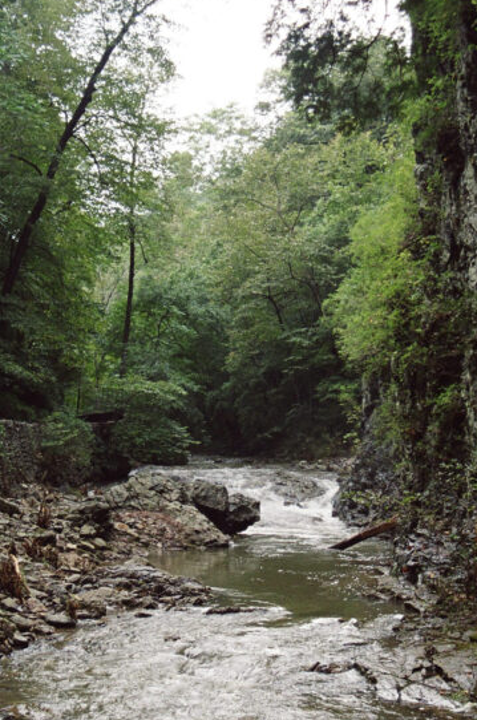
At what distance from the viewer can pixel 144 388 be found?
1994 cm

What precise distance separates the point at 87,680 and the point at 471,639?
3549mm

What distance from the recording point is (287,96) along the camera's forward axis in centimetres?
763

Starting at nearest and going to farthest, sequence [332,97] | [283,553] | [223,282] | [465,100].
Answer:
[332,97]
[465,100]
[283,553]
[223,282]

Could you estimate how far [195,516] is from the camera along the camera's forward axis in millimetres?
14487

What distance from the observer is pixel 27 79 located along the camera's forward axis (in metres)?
18.9

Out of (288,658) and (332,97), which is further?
(332,97)

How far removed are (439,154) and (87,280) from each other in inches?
497

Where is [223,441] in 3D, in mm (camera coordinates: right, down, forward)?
(-758, 4373, 35993)

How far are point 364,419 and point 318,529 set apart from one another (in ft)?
13.6

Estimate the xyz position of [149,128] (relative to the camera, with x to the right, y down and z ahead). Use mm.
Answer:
(-2499, -6360, 21007)

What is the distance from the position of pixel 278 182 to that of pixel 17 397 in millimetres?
17333

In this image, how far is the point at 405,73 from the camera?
8.85 metres

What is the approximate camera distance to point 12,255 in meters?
18.2

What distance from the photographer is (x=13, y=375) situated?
1759cm

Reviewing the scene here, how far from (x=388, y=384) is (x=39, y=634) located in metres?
6.64

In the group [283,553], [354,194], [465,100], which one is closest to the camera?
[465,100]

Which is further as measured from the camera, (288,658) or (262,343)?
(262,343)

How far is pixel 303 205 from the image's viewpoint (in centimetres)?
3168

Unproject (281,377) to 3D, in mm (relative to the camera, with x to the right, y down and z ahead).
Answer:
(2013, 973, 32871)

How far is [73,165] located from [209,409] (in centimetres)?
1941

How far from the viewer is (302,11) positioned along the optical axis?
23.0 feet

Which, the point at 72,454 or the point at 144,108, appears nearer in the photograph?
the point at 72,454
